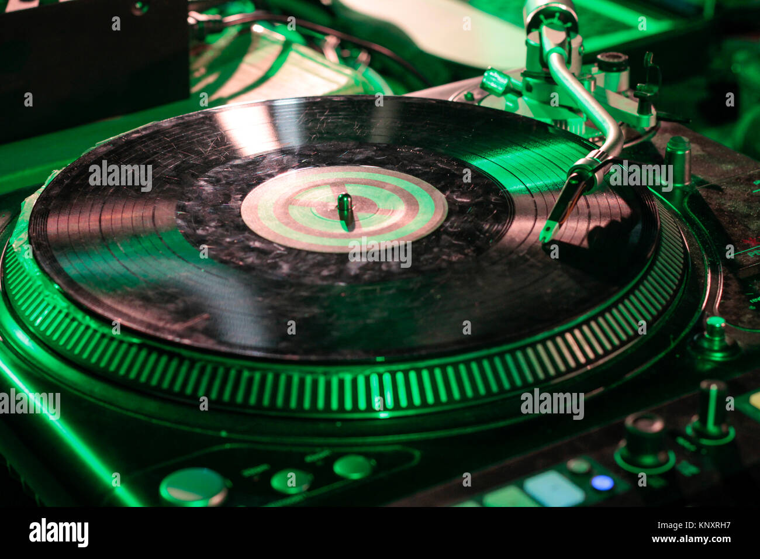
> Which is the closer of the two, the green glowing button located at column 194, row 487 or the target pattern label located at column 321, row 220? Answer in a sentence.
The nearer one is the green glowing button.
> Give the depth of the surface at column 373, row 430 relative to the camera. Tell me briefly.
Maybe 21.8 inches.
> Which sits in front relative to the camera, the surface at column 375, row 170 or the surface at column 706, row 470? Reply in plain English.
The surface at column 706, row 470, by the look of it.
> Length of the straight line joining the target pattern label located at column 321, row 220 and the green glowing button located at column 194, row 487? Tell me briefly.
Around 6.9 inches, point to point.
